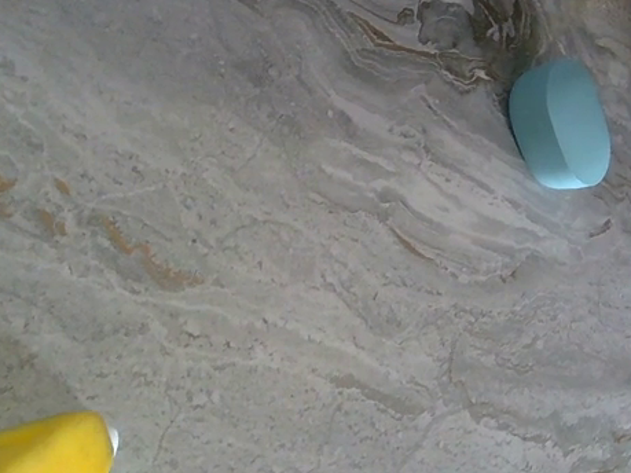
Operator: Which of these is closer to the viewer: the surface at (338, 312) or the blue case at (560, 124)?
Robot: Comparing how far the surface at (338, 312) and the blue case at (560, 124) are from the camera, the nearer is the surface at (338, 312).
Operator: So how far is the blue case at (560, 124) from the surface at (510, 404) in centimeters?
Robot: The blue case at (560, 124) and the surface at (510, 404) are 12.6 centimeters apart.
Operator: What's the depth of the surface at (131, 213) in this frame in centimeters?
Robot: The range from the camera to the surface at (131, 213) is 15.6 centimeters.
